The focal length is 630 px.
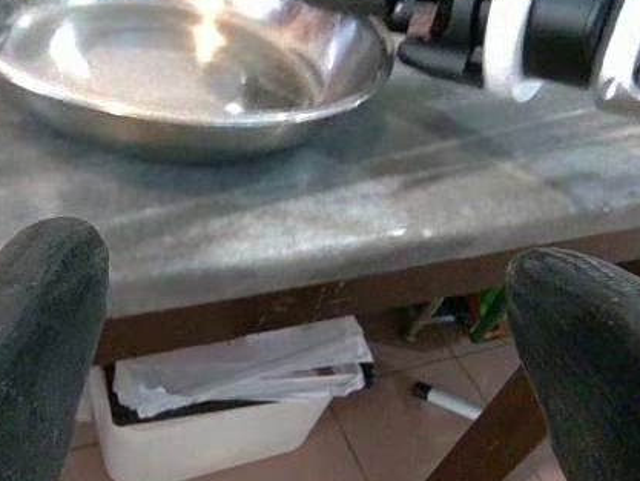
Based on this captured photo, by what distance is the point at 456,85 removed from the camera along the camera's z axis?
0.25 m

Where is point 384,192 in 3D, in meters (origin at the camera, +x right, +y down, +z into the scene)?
(0.020, -0.015, 0.201)

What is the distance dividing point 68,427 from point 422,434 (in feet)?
3.22

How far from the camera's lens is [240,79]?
22.7 cm

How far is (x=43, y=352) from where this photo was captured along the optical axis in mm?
71

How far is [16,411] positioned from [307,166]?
0.484ft

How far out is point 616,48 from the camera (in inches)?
7.47

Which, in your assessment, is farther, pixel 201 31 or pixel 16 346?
pixel 201 31

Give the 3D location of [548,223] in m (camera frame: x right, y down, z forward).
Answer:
(0.078, -0.006, 0.221)

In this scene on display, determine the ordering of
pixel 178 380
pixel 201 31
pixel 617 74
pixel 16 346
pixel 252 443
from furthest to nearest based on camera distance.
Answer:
pixel 252 443 > pixel 178 380 > pixel 201 31 > pixel 617 74 > pixel 16 346

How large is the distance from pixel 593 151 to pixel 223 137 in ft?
0.48

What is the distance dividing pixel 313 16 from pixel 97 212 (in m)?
0.13

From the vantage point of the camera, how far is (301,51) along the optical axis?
0.25m

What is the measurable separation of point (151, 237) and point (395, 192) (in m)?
0.08

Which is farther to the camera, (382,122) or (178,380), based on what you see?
(178,380)

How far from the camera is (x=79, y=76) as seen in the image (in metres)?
0.21

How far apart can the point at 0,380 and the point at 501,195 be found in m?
0.18

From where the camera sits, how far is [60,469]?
81 mm

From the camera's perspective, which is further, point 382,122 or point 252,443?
point 252,443

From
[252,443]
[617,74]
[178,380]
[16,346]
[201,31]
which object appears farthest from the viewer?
[252,443]

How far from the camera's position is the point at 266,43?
0.24m

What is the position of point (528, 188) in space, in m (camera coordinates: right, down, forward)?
(0.070, -0.018, 0.217)

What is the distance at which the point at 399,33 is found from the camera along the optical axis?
232 mm
